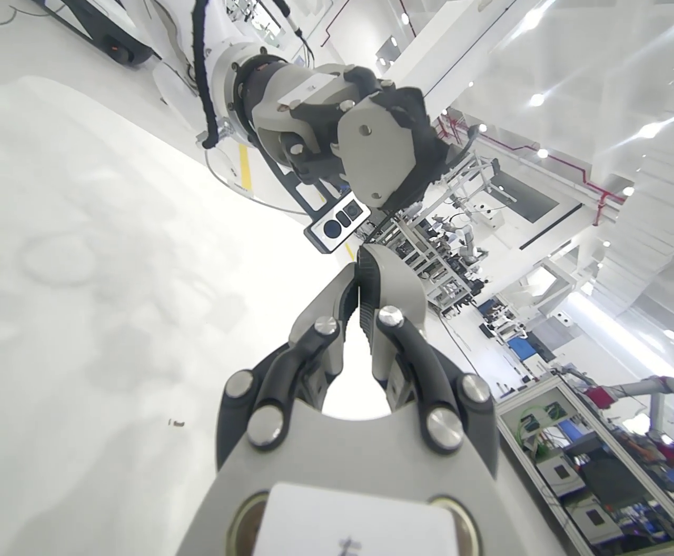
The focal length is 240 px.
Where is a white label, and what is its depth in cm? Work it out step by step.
Position in the image: (305, 520)
Edge pixels: (263, 519), (453, 519)
Span in pixels = 453 - 263 = 190 px
Physical span ≈ 3.4 cm
Depth = focal length · physical span / span in pixels = 240 · 3.4 / 190 = 4.3 cm
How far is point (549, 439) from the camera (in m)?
2.33
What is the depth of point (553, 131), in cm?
536.8
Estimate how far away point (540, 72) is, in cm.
473.6
